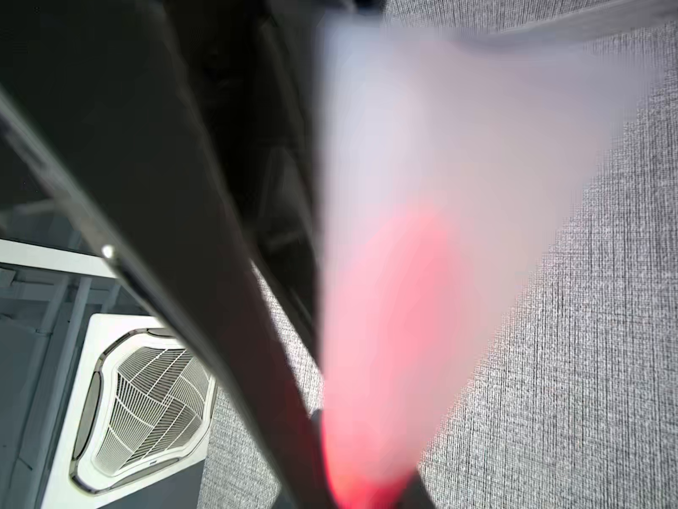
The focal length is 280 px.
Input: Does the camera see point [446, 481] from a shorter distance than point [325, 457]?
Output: no
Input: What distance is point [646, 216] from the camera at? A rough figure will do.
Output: around 0.46 metres
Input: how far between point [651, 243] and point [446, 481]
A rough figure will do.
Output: around 0.52 metres
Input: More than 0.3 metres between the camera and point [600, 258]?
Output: yes
